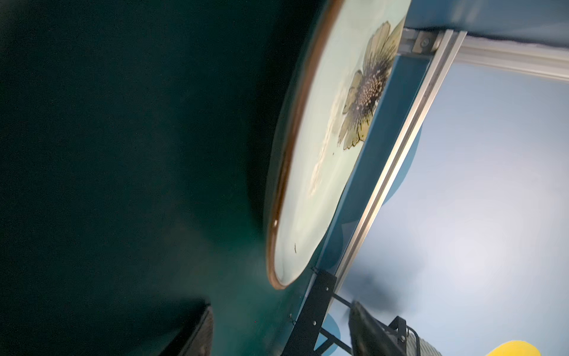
Where along the depth axis is the spot at column 457, row 158, counting from the camera? No need to be exact. Reply in plain English.

Close to 41 cm.

Where along the depth axis is the spot at column 384, row 55, counting from the camera? No need to be exact. Reply in plain English.

Close to 16 cm.

Where along the depth axis is the spot at column 164, row 337, counting from the camera? No need to be exact. Reply in plain English.

Close to 7 cm.

Where along the depth axis is the spot at column 436, row 279, counting from the camera? No need to be exact. Reply in plain English.

Close to 51 cm.

